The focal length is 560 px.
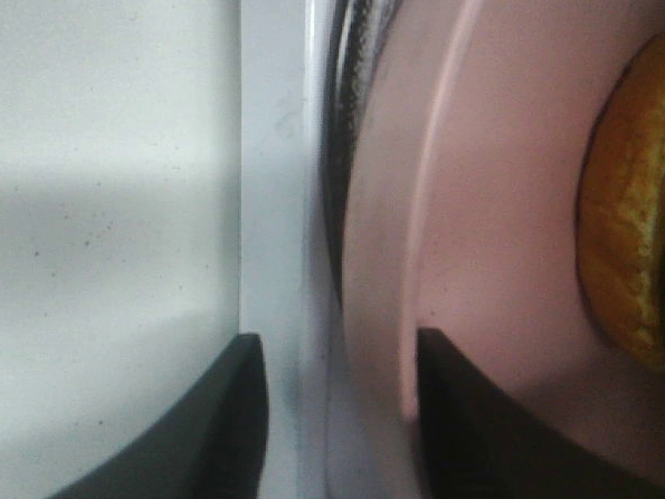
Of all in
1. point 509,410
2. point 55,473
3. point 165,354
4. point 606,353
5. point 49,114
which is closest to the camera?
point 55,473

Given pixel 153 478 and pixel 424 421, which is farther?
pixel 424 421

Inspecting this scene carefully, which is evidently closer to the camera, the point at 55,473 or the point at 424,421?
the point at 55,473

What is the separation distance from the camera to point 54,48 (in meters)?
0.12

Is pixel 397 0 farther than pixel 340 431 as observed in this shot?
No

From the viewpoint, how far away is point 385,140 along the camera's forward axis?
89 mm

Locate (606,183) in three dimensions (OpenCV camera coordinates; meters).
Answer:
(0.072, -0.017, 0.147)

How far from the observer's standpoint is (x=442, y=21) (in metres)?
0.08

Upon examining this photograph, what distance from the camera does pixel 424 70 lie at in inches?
3.24

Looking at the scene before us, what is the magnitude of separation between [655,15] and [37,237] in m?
0.17

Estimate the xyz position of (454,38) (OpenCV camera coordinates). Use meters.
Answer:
(0.017, -0.030, 0.078)

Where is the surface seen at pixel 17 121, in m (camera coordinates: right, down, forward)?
(-0.066, -0.027, 0.118)

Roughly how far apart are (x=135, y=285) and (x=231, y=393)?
0.05 metres

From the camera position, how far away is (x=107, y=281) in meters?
0.14

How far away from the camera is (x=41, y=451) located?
132mm

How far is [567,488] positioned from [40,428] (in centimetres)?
11.4

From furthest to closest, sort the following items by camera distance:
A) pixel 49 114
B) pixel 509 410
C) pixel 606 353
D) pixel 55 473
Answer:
1. pixel 606 353
2. pixel 49 114
3. pixel 509 410
4. pixel 55 473

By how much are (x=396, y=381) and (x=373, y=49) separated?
0.06 meters

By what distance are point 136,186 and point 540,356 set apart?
0.395ft

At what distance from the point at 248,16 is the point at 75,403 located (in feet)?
0.32

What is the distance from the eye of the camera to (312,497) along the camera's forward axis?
13.4cm

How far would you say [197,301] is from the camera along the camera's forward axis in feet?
0.49

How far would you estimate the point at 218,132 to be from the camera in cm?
14.6
